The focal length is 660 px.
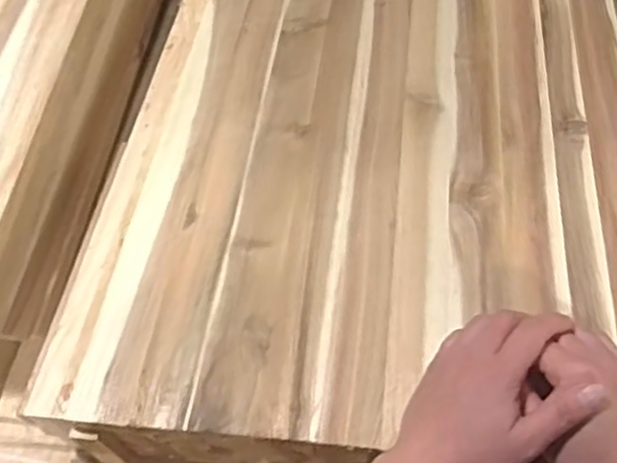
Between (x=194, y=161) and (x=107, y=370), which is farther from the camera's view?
(x=194, y=161)

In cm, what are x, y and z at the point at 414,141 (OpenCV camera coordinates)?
(9.7, -8.3, 58.9)

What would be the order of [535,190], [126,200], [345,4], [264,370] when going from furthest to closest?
[345,4] → [126,200] → [535,190] → [264,370]

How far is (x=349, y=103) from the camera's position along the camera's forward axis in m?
0.618

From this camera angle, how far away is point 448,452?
41.2cm

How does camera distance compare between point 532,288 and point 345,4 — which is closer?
point 532,288

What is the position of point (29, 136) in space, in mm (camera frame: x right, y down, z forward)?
(-234, -83, 579)

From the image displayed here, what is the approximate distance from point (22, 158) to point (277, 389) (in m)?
0.289

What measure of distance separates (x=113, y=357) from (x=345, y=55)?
13.65 inches

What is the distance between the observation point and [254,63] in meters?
0.651

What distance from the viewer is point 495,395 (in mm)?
419

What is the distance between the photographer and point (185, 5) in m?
0.725

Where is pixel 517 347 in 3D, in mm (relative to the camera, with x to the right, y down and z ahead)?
(136, 74, 430)

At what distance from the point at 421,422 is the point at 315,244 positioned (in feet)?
0.570

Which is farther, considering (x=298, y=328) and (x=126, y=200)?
(x=126, y=200)

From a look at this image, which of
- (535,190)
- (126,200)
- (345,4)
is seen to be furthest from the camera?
(345,4)

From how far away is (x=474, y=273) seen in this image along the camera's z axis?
1.716 ft

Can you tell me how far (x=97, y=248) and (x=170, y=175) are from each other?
0.084 m

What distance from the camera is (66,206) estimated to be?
2.150 feet

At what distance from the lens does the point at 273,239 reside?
1.821ft

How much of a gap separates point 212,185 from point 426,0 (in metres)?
0.309

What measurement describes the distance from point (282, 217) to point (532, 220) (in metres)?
0.209

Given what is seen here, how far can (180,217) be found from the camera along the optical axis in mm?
570
